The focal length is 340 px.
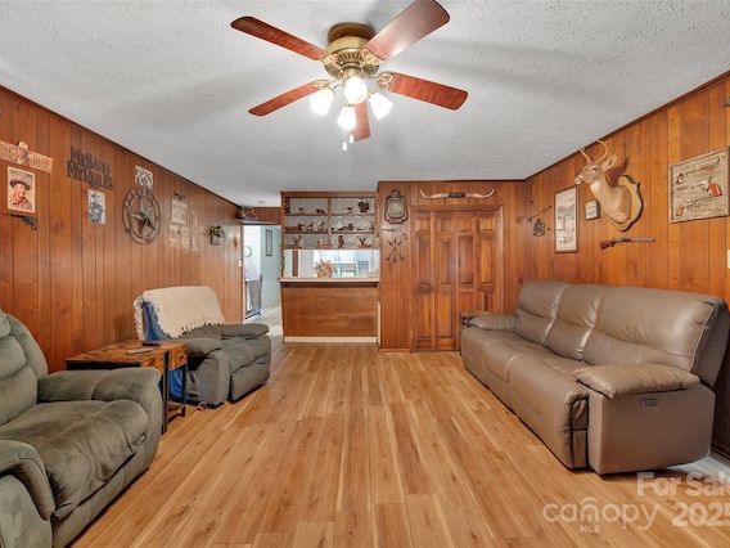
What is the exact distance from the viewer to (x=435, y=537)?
1569 mm

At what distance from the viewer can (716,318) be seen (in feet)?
6.67

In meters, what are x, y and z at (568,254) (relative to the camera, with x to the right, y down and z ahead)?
(2.32, -0.22, 3.91)

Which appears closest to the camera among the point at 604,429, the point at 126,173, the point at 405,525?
the point at 405,525

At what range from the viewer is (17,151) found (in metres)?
2.29

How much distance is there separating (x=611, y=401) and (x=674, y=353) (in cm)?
57

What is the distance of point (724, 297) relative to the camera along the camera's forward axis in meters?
2.26

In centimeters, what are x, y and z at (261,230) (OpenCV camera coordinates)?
(-277, -114, 899)

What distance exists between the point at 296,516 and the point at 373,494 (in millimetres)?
422

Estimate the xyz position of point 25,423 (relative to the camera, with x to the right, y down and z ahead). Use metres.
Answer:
(-1.69, 0.74, 1.65)

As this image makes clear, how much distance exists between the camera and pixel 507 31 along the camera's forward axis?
5.61ft

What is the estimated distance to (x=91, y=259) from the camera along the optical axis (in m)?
2.93

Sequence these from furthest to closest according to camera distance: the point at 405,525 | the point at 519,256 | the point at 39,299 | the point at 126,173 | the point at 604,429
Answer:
the point at 519,256, the point at 126,173, the point at 39,299, the point at 604,429, the point at 405,525

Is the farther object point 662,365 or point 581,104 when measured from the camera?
point 581,104

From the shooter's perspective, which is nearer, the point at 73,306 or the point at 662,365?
the point at 662,365

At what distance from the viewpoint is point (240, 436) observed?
2.47 meters

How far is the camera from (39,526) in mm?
1279

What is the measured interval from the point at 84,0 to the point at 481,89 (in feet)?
7.12

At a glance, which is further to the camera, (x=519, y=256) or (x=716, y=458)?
(x=519, y=256)

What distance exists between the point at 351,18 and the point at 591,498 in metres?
2.75

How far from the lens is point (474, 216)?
4877mm

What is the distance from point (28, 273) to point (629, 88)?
4346 mm

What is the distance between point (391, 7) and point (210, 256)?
4.63 metres
